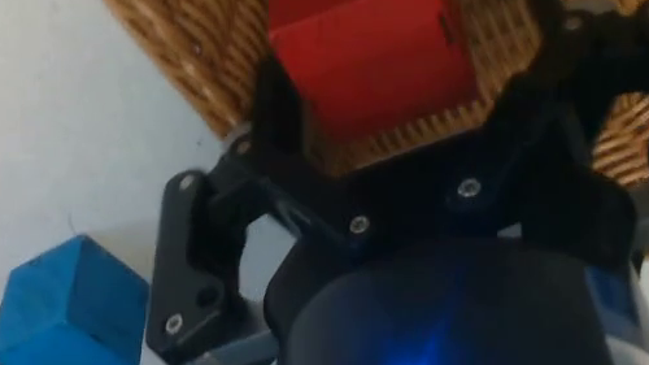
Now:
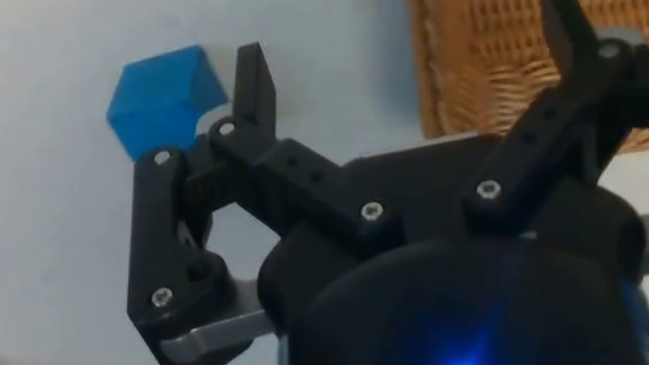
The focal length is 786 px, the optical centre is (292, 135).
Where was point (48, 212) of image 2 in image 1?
out of view
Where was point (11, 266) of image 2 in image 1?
out of view
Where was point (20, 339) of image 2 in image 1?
out of view
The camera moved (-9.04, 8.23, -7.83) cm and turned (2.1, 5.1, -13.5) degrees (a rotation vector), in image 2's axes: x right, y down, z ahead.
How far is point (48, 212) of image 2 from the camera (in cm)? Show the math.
Match in image 1: out of view, so can't triangulate
Depth by eye ≈ 53.9 cm
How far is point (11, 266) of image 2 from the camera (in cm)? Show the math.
Match in image 1: out of view, so can't triangulate
Depth by eye ≈ 57.8 cm
